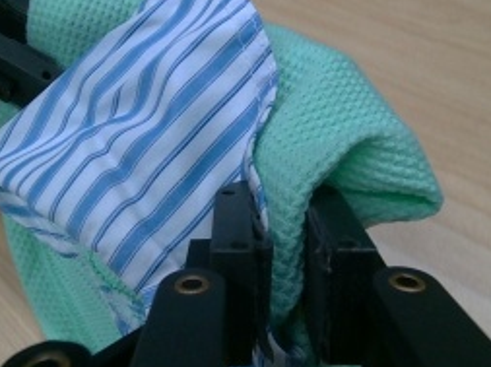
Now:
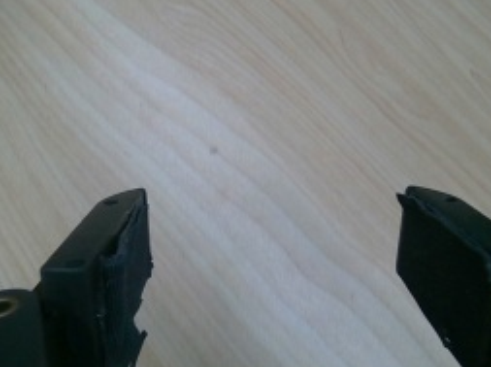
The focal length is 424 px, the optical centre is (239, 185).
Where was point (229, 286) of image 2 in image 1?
hidden
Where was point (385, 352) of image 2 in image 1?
[487, 254]
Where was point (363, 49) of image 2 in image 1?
out of view
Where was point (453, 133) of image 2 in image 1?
out of view
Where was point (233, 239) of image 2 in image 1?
hidden
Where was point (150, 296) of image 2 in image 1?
hidden
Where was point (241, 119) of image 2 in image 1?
hidden
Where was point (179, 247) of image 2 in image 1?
hidden
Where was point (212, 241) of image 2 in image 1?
hidden
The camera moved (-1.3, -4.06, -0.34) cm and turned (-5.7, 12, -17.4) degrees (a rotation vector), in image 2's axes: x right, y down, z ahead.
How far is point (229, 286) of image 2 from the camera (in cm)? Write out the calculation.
Match in image 1: hidden, so can't triangulate
Depth by eye ~ 17.7 cm
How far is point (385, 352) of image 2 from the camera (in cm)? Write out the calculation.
Match in image 1: (487, 254)
Lens distortion: small
Corrected for the turn = (487, 254) rotated by (5.7, -12, 17.4) degrees = (356, 259)
Shift in y = 259 - 352 = -93 px
Pixels from centre = 259 - 185 = 74 px
Depth = (focal length * move down - pixels from centre * move ahead) / shift = (424 * (-4.06) - 74 * (-0.34)) / (-93) = (-1721.44 - (-25.16)) / (-93) = -1696.28 / (-93) = 18.2 cm
